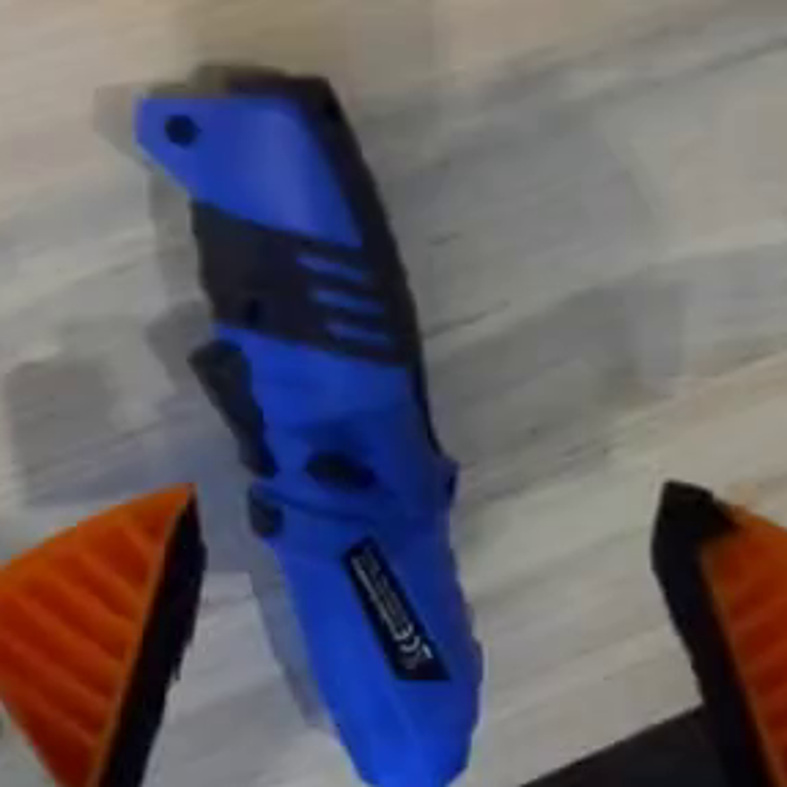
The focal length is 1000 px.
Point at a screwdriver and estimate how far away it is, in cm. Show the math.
Position in the image: (322, 437)
Opposite edges: (249, 468), (429, 421)
Size in pixels = sqrt((429 - 249)**2 + (468 - 421)**2) = 186 px
Physical size ~ 4.6 cm
Distance from the camera = focal length * physical size / size in pixels = 1000 * 4.6 / 186 = 24.7 cm
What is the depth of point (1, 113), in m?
0.22
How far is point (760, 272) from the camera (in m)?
0.31
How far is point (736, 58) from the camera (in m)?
0.28
